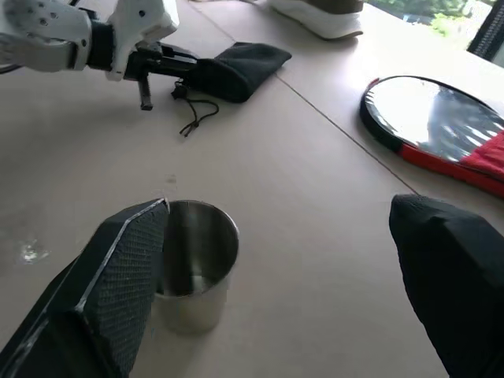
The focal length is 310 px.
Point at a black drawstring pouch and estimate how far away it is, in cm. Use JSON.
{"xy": [230, 76], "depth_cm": 40.0}
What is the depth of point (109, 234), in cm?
7.0
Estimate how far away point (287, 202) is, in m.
0.30
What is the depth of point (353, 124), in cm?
40.4
